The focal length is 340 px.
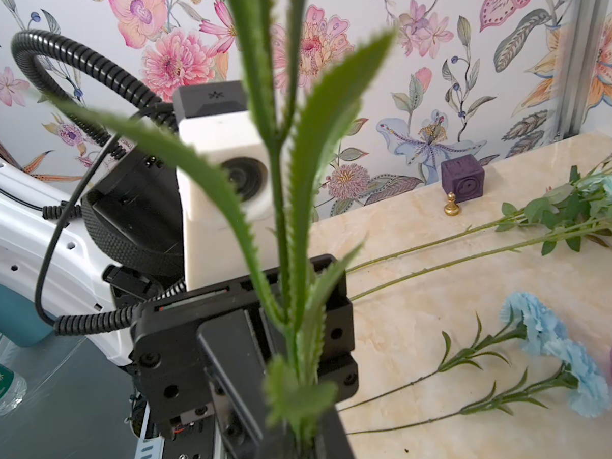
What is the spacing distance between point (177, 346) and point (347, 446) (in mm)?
83

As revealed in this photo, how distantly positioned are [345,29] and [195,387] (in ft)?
1.850

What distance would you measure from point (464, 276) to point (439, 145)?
0.306 meters

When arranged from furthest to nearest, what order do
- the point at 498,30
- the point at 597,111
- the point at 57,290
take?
1. the point at 597,111
2. the point at 498,30
3. the point at 57,290

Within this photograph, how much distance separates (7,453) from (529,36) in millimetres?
1086

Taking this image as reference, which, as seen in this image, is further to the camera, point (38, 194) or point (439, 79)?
point (439, 79)

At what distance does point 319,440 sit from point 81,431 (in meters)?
0.615

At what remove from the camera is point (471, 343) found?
1.492 feet

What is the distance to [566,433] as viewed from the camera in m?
0.364

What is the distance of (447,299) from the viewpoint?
1.670 ft

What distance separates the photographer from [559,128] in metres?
0.705

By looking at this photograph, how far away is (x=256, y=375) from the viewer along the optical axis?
0.118 meters

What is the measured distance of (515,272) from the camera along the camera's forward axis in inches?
19.91

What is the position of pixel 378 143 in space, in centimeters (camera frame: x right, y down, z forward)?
(14.8, -16.4, 69.6)

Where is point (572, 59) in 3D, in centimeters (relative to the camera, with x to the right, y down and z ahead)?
(48.9, -29.0, 62.4)

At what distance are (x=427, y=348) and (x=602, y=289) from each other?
238 mm

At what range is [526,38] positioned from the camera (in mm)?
610

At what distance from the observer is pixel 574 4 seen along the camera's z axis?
0.583m

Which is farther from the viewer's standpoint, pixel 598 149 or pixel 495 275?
pixel 598 149

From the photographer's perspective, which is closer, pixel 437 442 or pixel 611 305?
pixel 437 442

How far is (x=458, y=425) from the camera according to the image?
0.396 metres

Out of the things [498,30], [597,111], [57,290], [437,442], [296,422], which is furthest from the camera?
[597,111]

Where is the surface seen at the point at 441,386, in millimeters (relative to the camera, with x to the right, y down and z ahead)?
(168, 181, 430)
